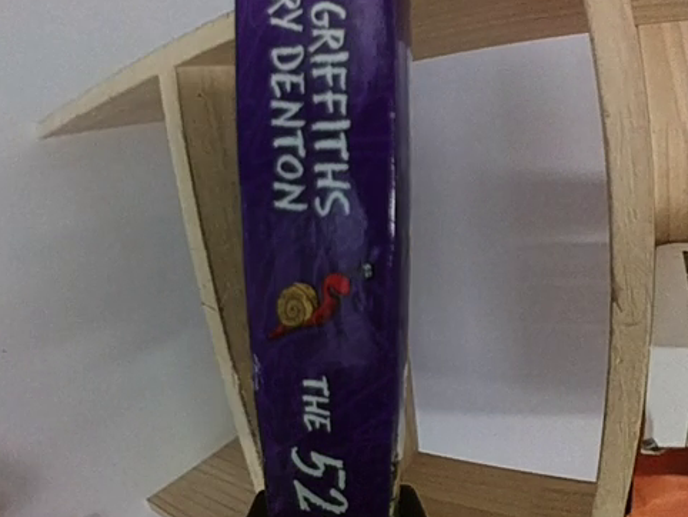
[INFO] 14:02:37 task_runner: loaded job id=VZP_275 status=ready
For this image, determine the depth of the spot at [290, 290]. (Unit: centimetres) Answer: 6.5
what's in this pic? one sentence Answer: A close-up of a book's spine in front of a light wooden shelving unit.
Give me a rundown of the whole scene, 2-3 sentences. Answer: A purple book with white hand-lettered text and a small red snail drawing on its spine is held up close to the camera. Behind it is a pale wooden shelf unit with open compartments against a whitish wall. Something orange-red and a whitish object are partly visible at the right edge.
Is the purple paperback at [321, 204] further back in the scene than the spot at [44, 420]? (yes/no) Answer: no
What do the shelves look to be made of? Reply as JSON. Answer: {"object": "shelves", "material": "wood"}
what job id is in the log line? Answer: VZP_275
